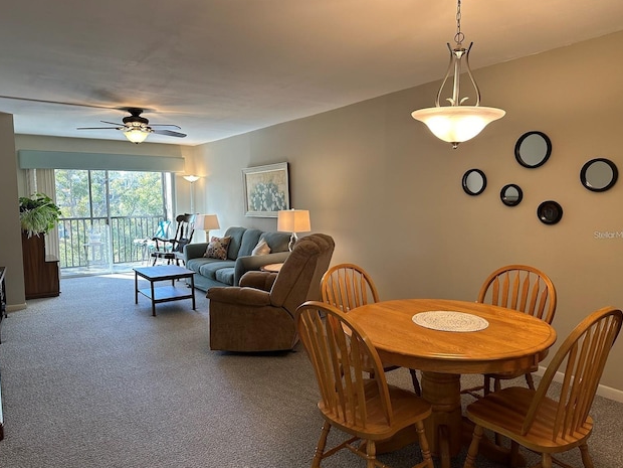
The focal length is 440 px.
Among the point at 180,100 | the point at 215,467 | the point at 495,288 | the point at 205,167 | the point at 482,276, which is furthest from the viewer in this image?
the point at 205,167

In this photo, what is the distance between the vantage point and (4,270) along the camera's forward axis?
4871 millimetres

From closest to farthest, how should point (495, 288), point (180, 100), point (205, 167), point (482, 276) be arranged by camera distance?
point (495, 288) < point (482, 276) < point (180, 100) < point (205, 167)

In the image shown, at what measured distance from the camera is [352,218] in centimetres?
491

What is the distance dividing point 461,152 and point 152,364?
3.14 meters

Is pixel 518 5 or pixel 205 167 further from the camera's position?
pixel 205 167

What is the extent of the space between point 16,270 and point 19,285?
0.65 feet

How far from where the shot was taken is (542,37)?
2.86 meters

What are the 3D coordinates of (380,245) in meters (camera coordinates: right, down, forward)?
(0.72, 0.12, 4.57)

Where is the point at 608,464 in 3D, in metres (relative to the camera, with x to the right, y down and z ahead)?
(1.51, 1.17, 2.23)

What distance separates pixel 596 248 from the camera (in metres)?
2.96

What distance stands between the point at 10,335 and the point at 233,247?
3050 millimetres

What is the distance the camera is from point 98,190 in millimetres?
8078

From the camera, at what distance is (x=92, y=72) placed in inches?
136

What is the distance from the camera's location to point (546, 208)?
126 inches

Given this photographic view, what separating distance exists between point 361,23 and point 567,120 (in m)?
1.62

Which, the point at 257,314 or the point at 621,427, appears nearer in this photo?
the point at 621,427

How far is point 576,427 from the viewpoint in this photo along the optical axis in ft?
5.60

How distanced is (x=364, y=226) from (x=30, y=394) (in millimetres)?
3279

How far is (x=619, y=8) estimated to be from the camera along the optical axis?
7.96ft

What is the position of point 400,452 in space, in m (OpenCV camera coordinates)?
(0.48, 1.18, 2.37)

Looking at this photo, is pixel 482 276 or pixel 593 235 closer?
pixel 593 235

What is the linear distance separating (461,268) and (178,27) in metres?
2.84
